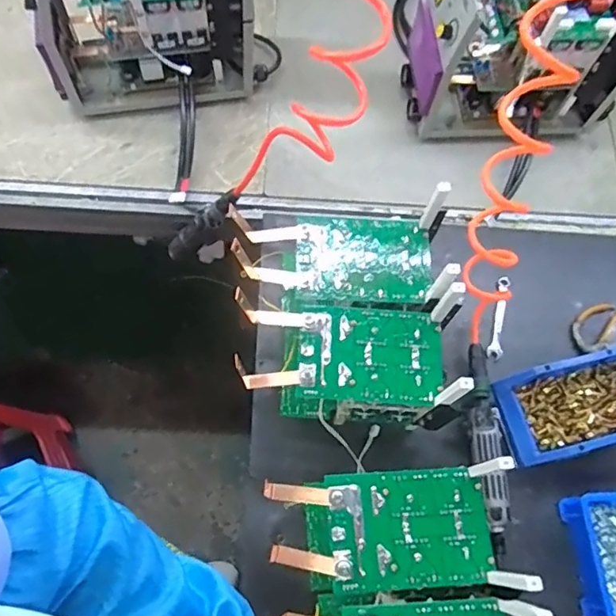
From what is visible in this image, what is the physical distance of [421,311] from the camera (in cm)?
64.1

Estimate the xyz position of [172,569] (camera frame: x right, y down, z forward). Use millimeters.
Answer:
(-107, 206, 412)

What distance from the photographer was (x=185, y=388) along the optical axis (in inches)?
56.50

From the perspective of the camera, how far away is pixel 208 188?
859 millimetres

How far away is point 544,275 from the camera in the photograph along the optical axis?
32.36 inches

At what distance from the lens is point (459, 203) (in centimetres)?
87.0

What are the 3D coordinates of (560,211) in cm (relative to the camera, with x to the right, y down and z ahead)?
(40.4, -15.4, 87.5)

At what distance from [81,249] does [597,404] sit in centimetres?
133.3

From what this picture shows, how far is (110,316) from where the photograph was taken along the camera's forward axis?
1491 mm

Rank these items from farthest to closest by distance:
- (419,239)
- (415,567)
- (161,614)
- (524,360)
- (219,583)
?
1. (524,360)
2. (419,239)
3. (415,567)
4. (219,583)
5. (161,614)

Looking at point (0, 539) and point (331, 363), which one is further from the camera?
point (331, 363)

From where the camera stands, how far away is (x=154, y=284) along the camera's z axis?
1.52 meters

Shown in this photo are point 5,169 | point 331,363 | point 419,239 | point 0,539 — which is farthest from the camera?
point 5,169

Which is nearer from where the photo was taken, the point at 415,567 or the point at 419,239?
the point at 415,567

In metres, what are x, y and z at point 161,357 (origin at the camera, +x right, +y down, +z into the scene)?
(-0.409, 0.138, 1.474)

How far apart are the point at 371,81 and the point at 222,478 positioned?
38.18 inches

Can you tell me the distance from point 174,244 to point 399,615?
0.61 metres

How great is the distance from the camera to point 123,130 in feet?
2.83

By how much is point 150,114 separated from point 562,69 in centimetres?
61.6

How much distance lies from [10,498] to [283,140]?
66.6 cm

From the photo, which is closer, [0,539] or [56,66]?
[0,539]

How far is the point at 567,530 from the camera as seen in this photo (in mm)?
675

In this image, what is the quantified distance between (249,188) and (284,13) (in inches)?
16.05
